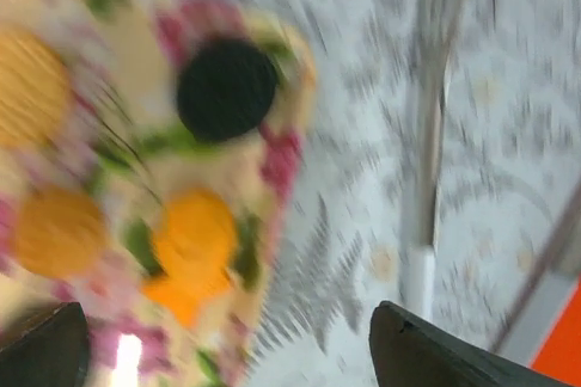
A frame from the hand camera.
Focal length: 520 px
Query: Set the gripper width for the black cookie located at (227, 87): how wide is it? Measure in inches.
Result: 1.6 in
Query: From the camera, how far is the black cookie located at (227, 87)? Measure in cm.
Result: 22.2 cm
